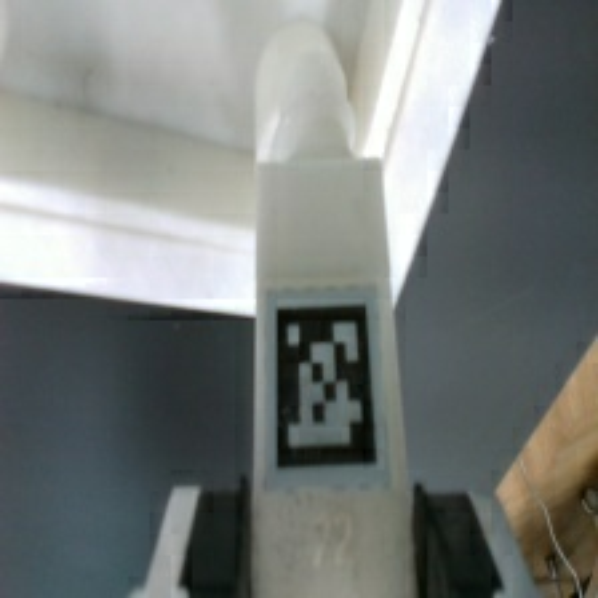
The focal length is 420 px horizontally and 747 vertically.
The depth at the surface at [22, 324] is 200 millimeters.
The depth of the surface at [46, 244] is 144 millimeters.
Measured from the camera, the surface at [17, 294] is 192 millimeters away.
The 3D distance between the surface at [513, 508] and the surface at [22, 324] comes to 2217 millimeters.
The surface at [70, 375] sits 220 millimeters from the camera.
